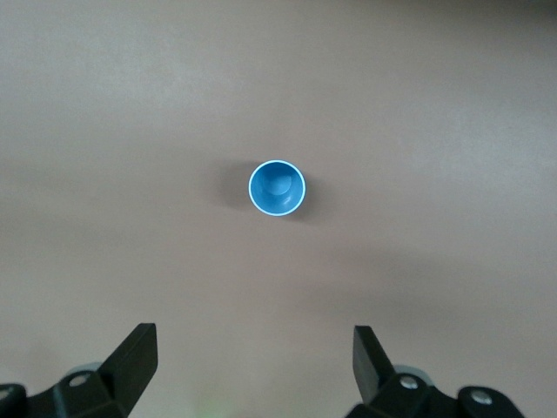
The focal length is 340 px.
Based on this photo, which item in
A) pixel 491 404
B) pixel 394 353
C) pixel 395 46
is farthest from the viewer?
pixel 394 353

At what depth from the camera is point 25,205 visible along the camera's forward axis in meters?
0.583

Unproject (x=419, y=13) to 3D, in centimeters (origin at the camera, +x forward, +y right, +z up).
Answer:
(52.2, 21.6, 30.8)

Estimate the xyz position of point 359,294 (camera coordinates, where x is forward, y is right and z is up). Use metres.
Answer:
(0.612, 0.142, -0.153)

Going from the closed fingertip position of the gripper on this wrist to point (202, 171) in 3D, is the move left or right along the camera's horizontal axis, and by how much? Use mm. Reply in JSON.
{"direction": "left", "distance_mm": 122}

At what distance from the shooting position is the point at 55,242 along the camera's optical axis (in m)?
0.596

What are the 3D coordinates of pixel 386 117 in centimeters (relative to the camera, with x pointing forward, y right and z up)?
(55.2, 17.4, 15.3)

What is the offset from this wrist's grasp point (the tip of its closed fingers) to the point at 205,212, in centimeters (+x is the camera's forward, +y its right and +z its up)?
(42.0, -11.9, 5.7)

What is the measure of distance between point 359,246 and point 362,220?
0.156 ft

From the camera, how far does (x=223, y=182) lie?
0.574 metres

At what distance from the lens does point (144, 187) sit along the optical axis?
1.891 feet

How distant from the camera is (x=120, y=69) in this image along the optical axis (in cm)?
54.0

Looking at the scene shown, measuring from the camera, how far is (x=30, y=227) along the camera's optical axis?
23.26 inches

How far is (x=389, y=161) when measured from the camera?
56.6 cm

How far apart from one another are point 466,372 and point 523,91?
51.6cm

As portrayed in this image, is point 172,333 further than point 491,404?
Yes

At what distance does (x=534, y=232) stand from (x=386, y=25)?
438 millimetres

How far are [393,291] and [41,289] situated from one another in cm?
64.5

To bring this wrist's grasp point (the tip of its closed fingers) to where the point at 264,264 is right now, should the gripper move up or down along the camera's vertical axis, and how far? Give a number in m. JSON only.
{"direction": "down", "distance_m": 0.036}

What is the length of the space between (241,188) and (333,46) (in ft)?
0.895

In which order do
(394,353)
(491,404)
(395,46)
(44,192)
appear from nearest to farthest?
(491,404)
(395,46)
(44,192)
(394,353)

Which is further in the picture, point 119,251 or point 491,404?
point 119,251

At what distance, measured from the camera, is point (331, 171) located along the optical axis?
570 mm

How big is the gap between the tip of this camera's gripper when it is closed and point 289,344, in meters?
0.506

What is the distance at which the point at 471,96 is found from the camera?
1.789 feet

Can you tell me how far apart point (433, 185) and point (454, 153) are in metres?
0.063
